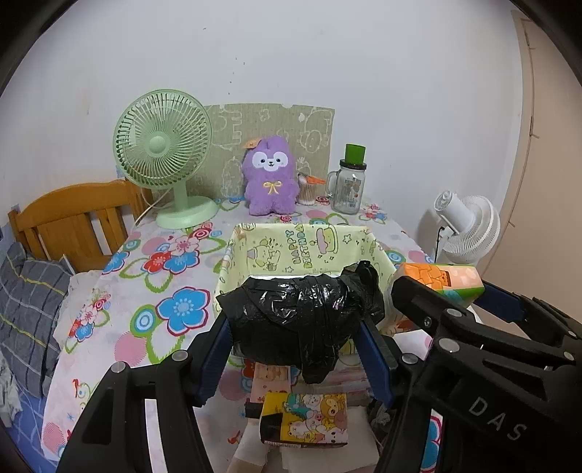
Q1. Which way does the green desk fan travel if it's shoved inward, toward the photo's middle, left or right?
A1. Right.

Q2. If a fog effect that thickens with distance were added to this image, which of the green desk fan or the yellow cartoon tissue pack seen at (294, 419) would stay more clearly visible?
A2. The yellow cartoon tissue pack.

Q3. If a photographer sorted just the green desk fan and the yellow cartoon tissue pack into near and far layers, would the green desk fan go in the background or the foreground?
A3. The background.

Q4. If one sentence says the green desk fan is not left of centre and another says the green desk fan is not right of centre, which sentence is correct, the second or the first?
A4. The second.

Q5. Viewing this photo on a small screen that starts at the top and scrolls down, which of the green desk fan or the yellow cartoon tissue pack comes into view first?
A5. The green desk fan.

